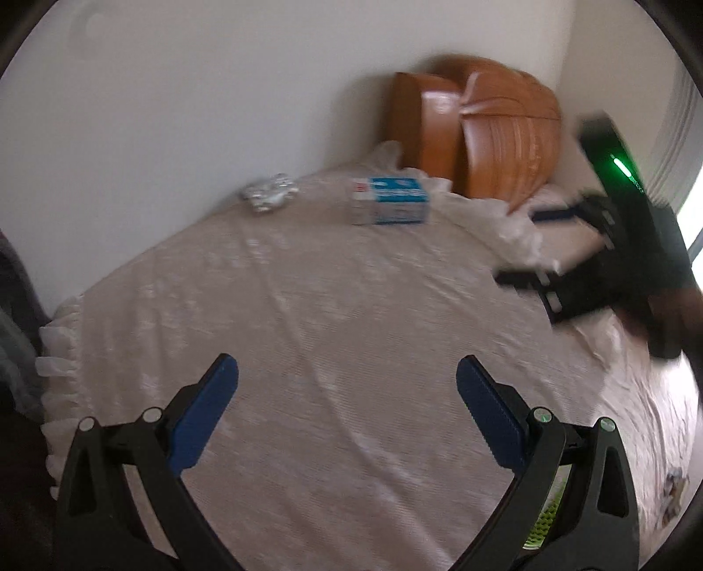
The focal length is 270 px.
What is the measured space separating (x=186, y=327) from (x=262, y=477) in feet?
0.58

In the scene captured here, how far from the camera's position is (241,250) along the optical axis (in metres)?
0.34

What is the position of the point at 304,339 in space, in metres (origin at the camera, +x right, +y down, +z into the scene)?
(-0.041, 0.052, 0.262)

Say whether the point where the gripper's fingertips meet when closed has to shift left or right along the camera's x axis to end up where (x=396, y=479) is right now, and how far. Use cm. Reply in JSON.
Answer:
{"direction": "right", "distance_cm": 4.3}

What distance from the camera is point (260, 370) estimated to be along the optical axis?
24.0cm

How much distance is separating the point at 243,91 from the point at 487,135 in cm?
55.3

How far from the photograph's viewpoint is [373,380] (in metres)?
0.24

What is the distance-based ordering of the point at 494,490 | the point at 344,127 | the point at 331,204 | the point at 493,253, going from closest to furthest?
the point at 494,490, the point at 493,253, the point at 331,204, the point at 344,127

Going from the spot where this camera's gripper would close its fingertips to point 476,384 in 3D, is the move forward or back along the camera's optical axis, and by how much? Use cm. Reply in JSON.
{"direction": "back", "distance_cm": 3.9}

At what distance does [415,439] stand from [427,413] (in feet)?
0.09

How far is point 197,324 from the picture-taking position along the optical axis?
0.27 metres

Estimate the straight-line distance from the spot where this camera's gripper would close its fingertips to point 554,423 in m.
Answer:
0.10

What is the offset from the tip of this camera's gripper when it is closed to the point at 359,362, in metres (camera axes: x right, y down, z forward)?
(0.013, 0.037, 0.120)

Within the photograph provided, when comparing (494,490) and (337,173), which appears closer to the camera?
(494,490)

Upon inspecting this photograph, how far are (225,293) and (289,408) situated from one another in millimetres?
155

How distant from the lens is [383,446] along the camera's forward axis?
20.2 cm

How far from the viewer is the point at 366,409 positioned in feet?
0.73

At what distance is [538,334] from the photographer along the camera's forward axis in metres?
0.27

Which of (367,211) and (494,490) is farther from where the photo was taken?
(367,211)

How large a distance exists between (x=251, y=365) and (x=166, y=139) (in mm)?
321

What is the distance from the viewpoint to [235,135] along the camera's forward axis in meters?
0.34

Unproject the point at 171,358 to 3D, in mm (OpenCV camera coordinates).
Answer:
(-185, 76, 237)

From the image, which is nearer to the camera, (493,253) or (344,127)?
(493,253)

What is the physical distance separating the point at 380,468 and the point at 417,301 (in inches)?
7.05

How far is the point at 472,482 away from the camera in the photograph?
17.6 centimetres

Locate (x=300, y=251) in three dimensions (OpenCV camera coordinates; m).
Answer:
(-0.058, -0.044, 0.339)

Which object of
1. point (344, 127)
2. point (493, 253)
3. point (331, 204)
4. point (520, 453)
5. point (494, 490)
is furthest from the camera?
point (344, 127)
